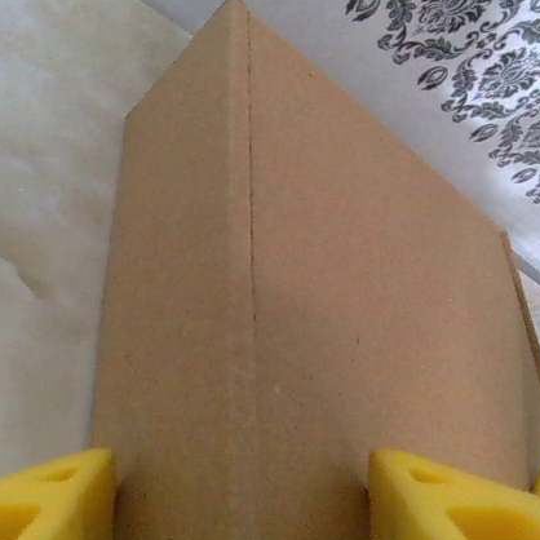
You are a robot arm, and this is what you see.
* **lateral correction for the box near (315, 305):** Right.
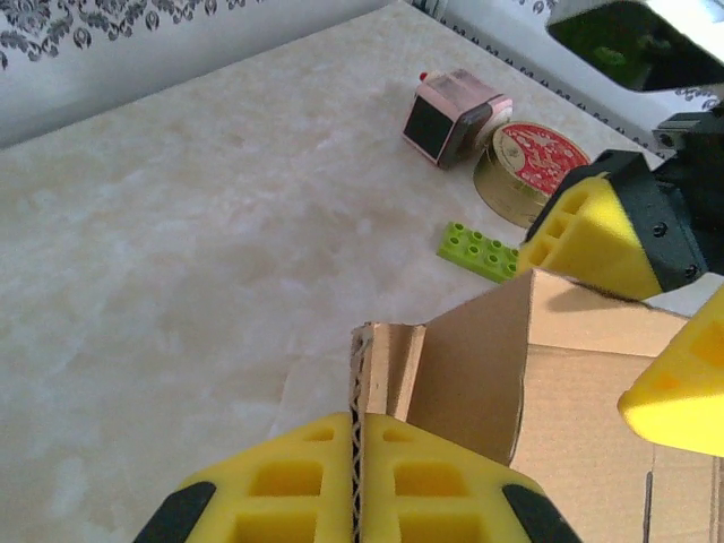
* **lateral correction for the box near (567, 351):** Right.
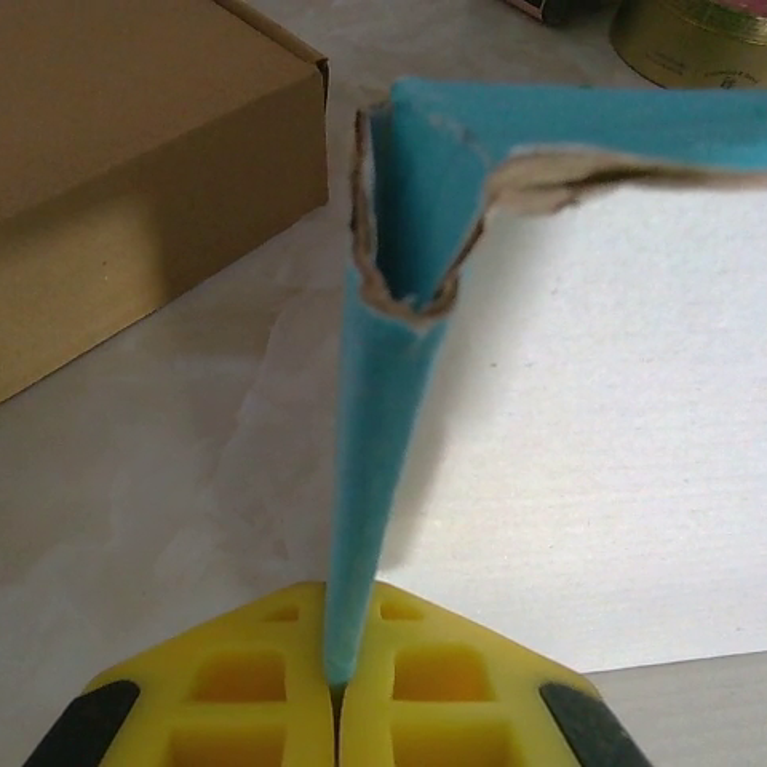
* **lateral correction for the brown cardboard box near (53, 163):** Left.
